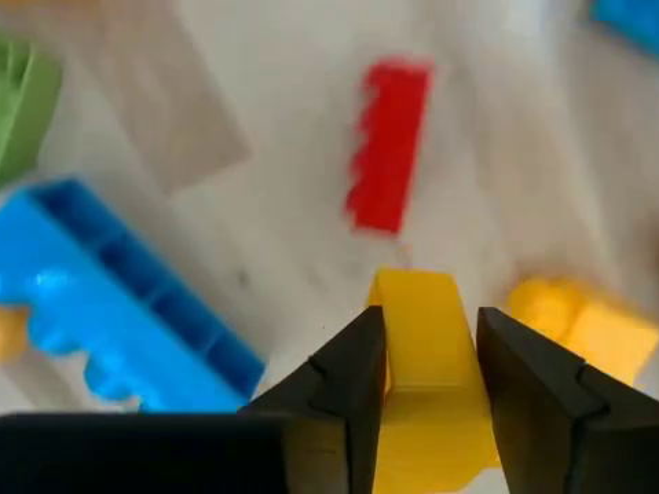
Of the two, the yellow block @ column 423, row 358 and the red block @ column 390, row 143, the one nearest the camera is the yellow block.
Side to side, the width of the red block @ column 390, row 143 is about two centimetres.
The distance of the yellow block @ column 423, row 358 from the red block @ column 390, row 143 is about ten centimetres.
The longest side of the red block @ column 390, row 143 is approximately six centimetres.
